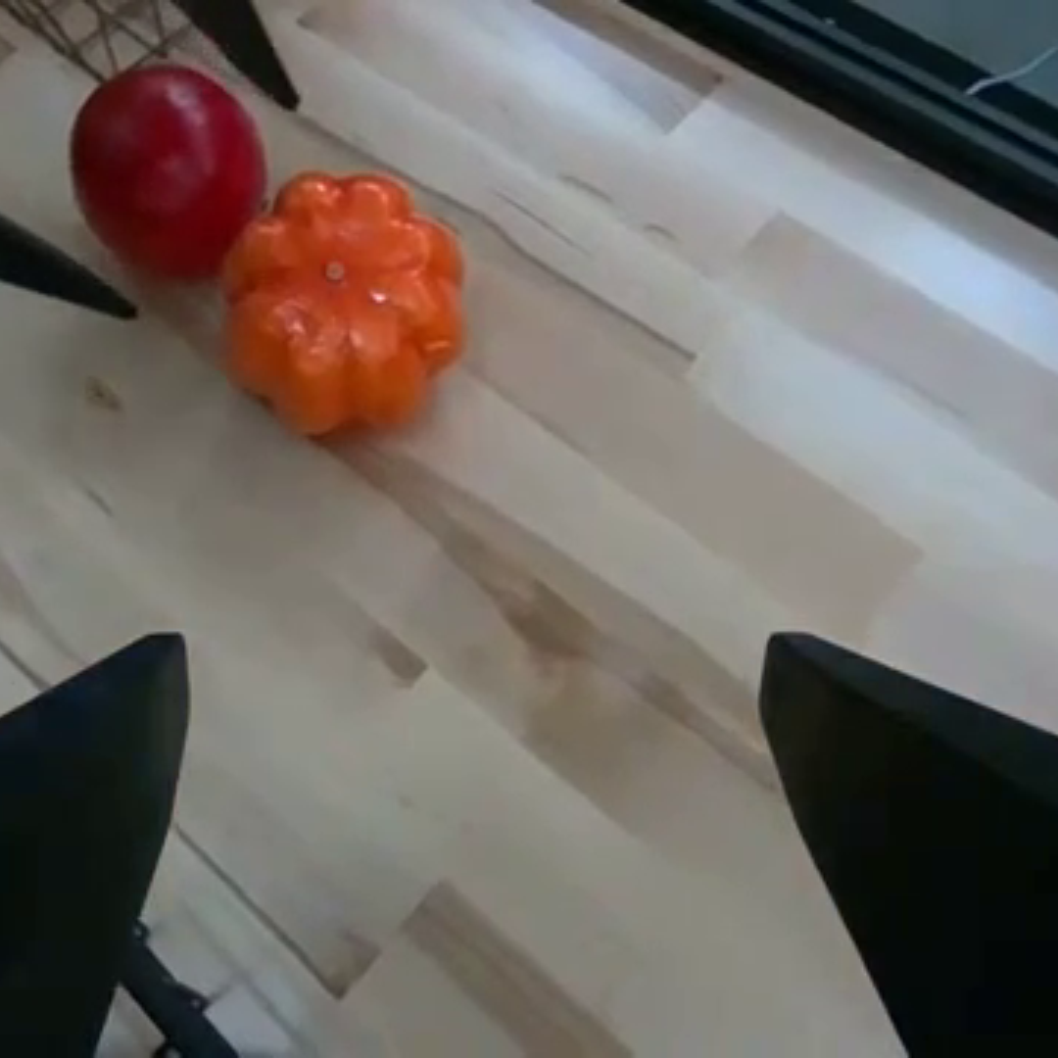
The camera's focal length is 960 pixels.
- In the actual world, the red tomato at (x=163, y=145) is how far from the orange pumpkin at (x=345, y=263)? Tell me briefly.
- Around 8.6 centimeters, point to point.
- Does a 5 centimeters opening suffice to grasp the red tomato across its width? (yes/no)
- no
- the orange pumpkin, width
Tell me briefly.
- Around 7.0 centimeters across.
